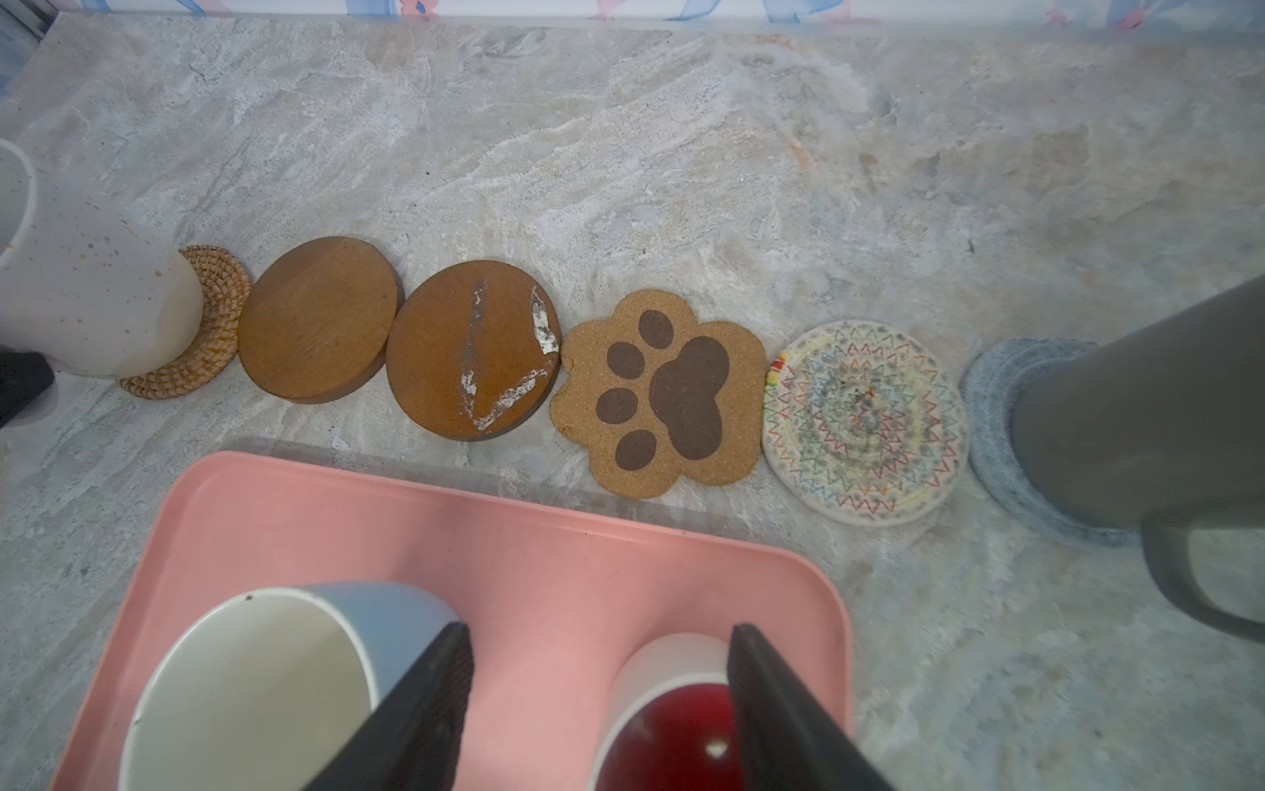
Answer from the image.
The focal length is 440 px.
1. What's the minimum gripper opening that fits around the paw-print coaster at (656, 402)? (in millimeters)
Just about 118 millimeters.
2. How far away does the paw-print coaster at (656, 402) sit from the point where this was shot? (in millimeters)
Roughly 263 millimeters.
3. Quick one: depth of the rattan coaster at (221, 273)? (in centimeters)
Somewhere near 31.5 centimeters.
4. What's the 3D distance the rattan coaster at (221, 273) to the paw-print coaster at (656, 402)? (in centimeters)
About 31.8 centimeters apart.
